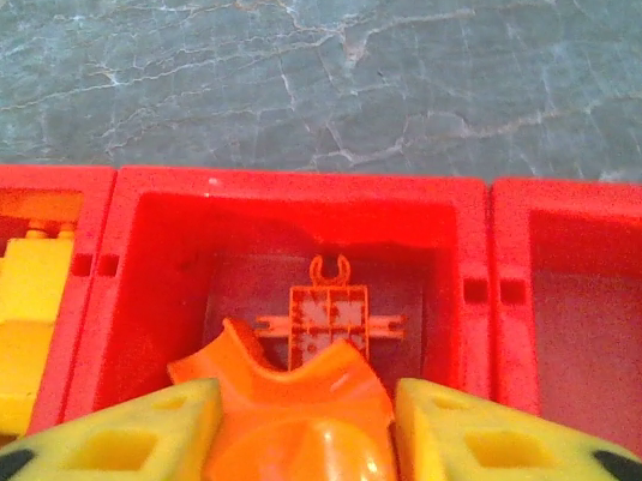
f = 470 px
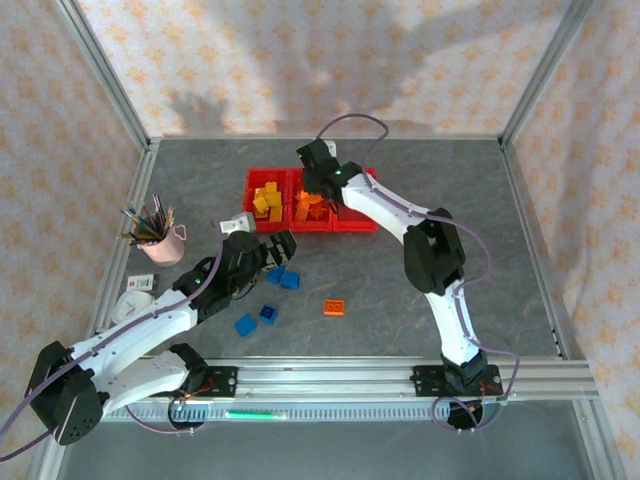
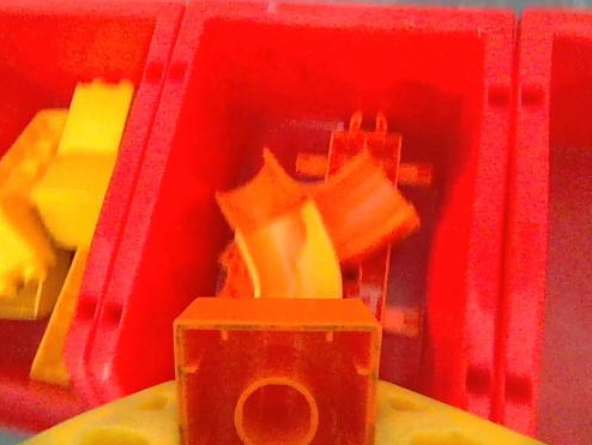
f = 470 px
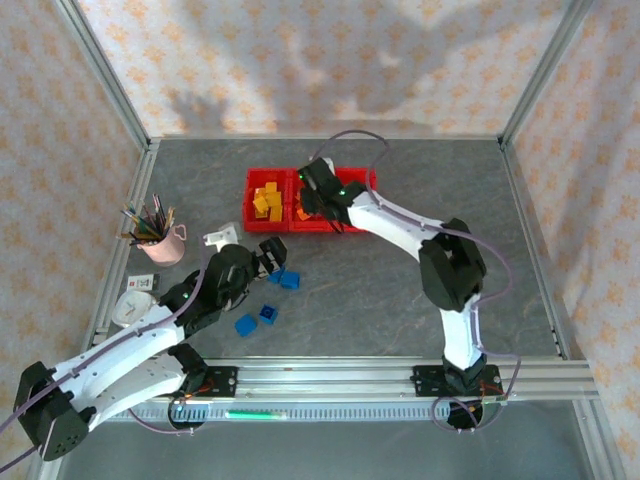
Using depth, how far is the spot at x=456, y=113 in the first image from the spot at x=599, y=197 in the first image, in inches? Close to 4.4 in.
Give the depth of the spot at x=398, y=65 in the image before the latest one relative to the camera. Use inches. Looks like 7.1 in.
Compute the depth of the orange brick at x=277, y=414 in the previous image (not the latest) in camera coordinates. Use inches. 3.1 in, roughly.
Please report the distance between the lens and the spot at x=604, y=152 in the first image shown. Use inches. 8.7 in or so.
